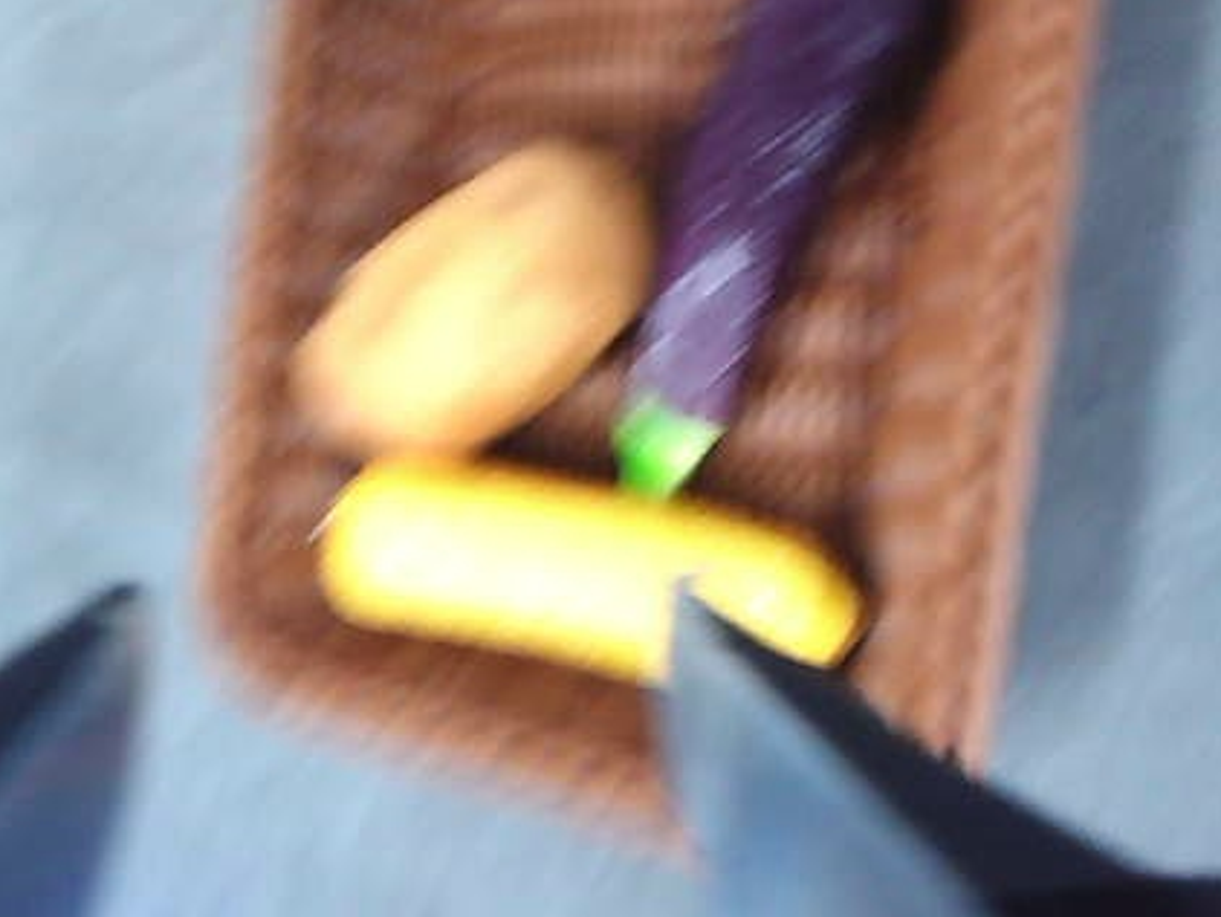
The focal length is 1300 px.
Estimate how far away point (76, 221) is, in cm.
45.8
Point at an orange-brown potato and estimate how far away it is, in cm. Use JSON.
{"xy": [478, 296], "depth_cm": 30.7}
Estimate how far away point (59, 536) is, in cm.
45.2
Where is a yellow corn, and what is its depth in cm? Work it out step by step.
Location: (580, 568)
Endpoints: (322, 524), (850, 631)
Apparent size = √((850 - 322)² + (631 - 524)²) = 539 px
Real size ≈ 13.4 cm
Depth = focal length · real size / apparent size = 1300 · 13.4 / 539 = 32.3 cm
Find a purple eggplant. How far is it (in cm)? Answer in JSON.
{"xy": [800, 134], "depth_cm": 30.2}
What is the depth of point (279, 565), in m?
0.36
